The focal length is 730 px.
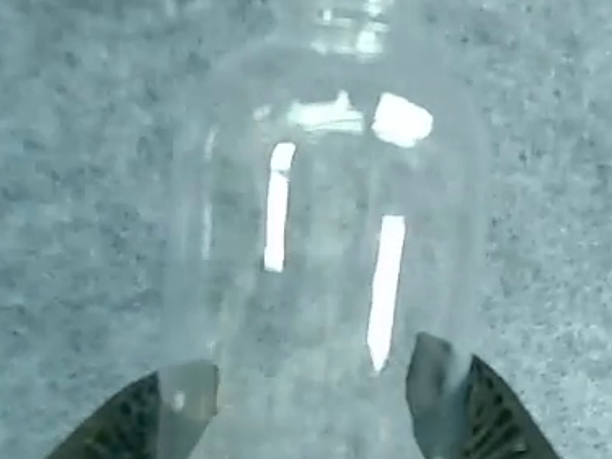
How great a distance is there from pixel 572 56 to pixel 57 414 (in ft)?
0.412

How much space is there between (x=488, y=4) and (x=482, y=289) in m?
0.060

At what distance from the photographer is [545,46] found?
156 millimetres

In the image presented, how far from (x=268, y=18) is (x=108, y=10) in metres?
0.029

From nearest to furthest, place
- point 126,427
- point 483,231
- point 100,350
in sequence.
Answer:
point 126,427, point 100,350, point 483,231

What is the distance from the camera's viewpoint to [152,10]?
133 mm

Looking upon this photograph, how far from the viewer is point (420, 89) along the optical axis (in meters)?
0.149

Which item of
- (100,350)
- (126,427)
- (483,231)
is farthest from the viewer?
(483,231)

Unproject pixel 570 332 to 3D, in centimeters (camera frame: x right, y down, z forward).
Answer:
(5.8, 2.2, 15.8)

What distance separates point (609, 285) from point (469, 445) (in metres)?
0.071

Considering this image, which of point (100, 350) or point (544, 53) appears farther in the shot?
point (544, 53)

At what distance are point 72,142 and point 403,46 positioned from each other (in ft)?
0.220

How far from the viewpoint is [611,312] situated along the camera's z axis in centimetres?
16.1

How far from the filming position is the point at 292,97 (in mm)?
141

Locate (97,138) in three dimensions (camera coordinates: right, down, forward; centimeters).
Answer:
(-3.6, -1.6, 13.1)

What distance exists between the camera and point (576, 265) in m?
0.158

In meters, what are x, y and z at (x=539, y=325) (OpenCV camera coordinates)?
(0.050, 0.021, 0.156)

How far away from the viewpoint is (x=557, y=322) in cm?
15.7

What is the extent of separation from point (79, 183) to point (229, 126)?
0.095 feet

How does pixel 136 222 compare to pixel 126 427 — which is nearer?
pixel 126 427

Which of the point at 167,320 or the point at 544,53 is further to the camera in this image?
the point at 544,53

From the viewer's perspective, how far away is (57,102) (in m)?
0.129

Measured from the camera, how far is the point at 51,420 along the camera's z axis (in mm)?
128
